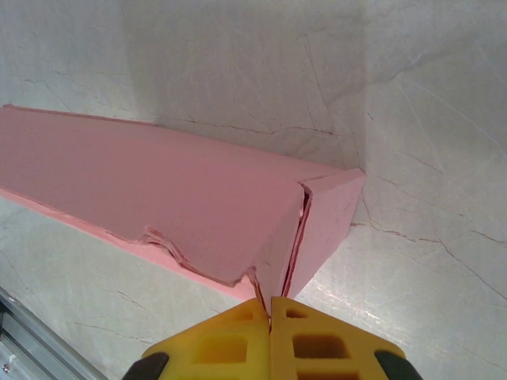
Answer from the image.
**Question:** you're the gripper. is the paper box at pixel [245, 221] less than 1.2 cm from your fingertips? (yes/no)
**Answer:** No.

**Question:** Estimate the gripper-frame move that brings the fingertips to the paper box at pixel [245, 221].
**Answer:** 0.7 cm to the left, 2.8 cm up, 0.7 cm forward.

